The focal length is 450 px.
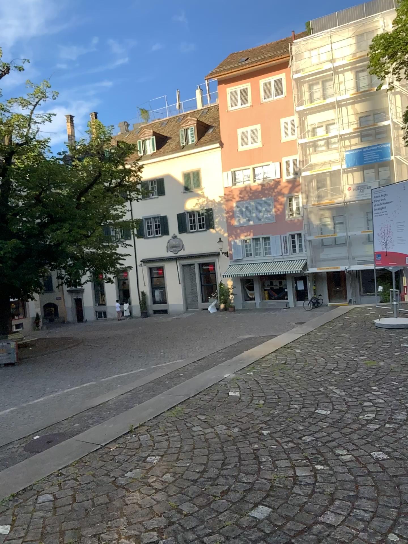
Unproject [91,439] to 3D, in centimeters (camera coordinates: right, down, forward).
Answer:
(-82, 128, 334)

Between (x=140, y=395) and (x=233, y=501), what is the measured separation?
7.65 feet

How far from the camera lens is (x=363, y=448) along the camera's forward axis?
291cm

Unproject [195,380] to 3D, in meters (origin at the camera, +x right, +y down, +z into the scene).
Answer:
(-0.08, 1.23, 4.88)

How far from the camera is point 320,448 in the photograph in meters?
2.95

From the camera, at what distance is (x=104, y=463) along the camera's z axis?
2975 millimetres

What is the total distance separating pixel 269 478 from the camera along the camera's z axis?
2.61 meters

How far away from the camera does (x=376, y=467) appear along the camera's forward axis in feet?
8.72

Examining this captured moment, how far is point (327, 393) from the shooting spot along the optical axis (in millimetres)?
4102

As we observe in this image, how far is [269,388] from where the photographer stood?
14.4ft

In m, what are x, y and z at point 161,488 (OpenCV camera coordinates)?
(-0.24, 1.27, 2.60)

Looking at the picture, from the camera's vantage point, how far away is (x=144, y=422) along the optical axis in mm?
3682

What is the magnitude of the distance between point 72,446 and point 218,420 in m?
1.12

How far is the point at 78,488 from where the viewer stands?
8.71ft
